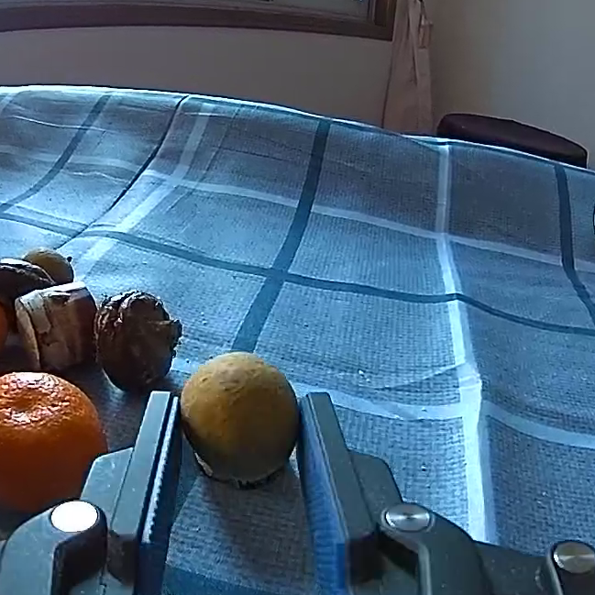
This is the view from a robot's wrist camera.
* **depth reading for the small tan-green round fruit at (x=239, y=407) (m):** 0.108
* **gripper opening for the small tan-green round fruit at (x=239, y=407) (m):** 0.023
